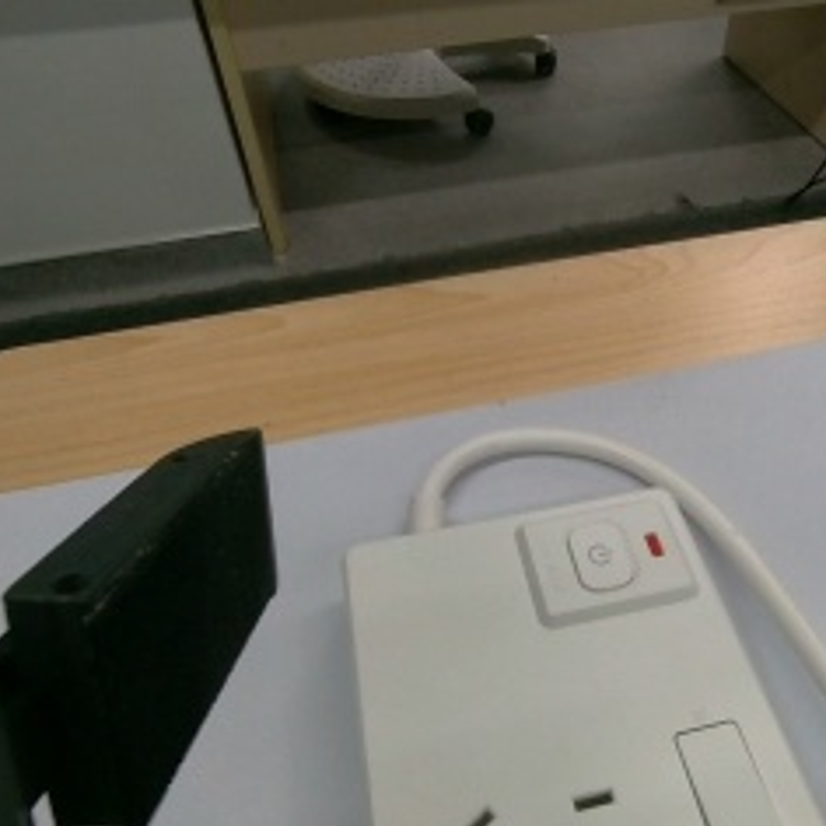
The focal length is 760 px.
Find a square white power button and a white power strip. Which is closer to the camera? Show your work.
Square white power button: at (596, 540), depth ≈ 18.6 cm
White power strip: at (568, 719), depth ≈ 15.9 cm
Comparison: 15.9 < 18.6
Answer: white power strip
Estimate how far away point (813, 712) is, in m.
0.184
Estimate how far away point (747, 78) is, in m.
1.809
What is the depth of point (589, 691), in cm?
16.4
